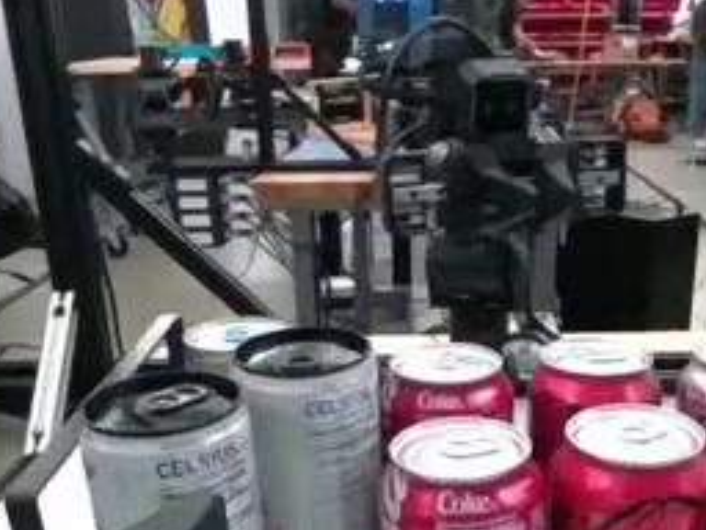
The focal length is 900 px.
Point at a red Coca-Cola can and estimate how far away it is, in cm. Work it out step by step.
Position in the image: (597, 371)
Opposite edges: (531, 416), (640, 351)
Size in the image = √((640 - 531)² + (416 - 351)²) = 127 px
Physical size ≈ 6.1 cm
Distance = focal length × physical size / size in the image = 900 × 6.1 / 127 = 43.2 cm
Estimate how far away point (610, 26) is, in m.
5.155
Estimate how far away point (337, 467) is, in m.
0.344
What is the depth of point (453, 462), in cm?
33.0
